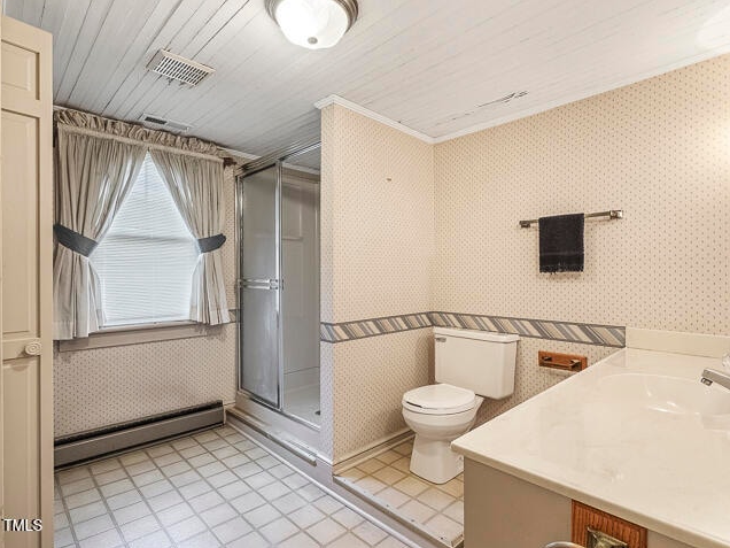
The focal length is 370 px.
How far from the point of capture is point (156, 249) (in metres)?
2.74

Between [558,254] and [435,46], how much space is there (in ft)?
4.28

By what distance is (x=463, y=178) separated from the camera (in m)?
2.67

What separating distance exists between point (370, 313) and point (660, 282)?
156 centimetres

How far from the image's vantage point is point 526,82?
2.01 metres

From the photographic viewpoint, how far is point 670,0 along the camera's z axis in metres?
1.41

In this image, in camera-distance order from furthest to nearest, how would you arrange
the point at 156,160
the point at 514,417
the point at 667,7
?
the point at 156,160
the point at 667,7
the point at 514,417

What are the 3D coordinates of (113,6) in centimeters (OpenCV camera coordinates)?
(-99, -105, 145)

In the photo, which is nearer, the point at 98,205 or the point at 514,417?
the point at 514,417

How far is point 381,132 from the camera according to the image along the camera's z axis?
2475mm

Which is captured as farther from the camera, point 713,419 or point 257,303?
point 257,303

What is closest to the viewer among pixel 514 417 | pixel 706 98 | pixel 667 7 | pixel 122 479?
pixel 514 417

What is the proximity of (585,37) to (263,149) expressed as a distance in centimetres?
242

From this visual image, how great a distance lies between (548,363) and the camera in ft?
7.36

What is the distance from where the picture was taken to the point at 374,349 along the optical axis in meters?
2.41

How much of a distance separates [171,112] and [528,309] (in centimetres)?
262

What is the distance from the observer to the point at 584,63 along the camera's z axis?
183cm

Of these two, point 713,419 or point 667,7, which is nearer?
point 713,419

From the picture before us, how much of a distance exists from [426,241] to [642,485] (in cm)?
218

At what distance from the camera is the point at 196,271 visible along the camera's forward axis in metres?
2.90

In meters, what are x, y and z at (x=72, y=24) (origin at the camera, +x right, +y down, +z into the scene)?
(-1.23, -1.05, 1.56)

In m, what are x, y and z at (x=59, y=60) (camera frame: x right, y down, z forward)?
(-1.51, -1.05, 1.82)

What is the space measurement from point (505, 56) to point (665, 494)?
71.3 inches
